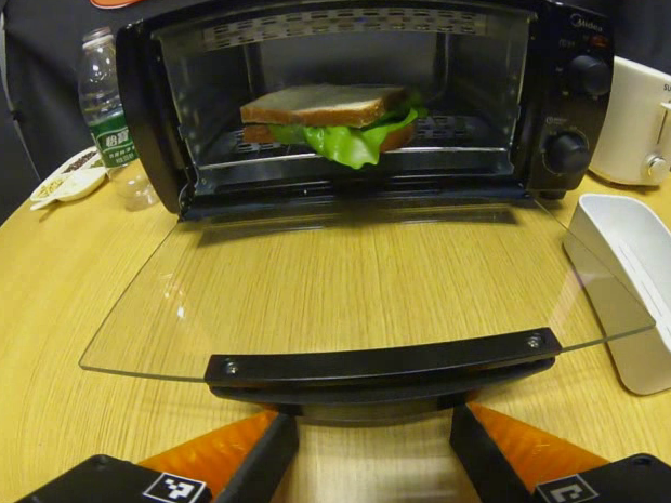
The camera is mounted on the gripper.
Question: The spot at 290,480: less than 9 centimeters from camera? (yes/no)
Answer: no

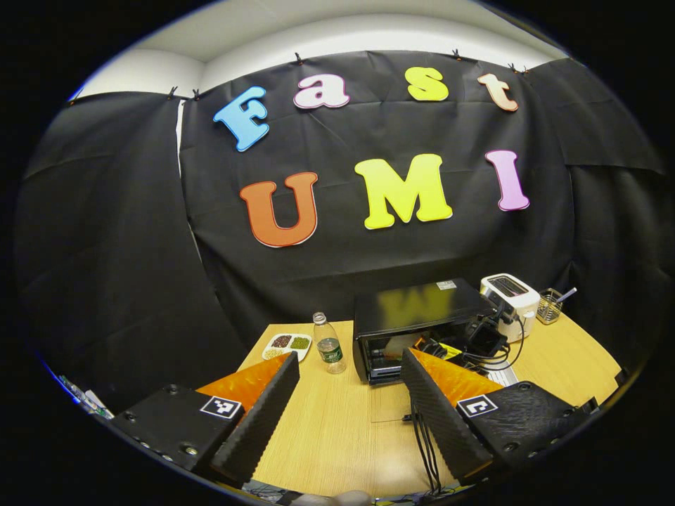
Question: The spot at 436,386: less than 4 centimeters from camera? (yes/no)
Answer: no

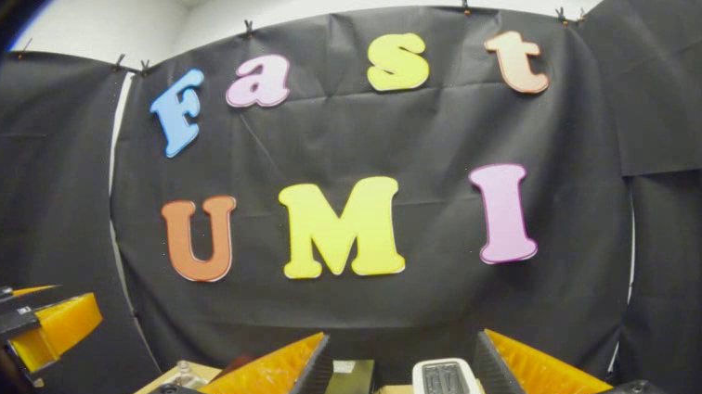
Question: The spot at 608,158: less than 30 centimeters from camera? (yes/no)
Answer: no

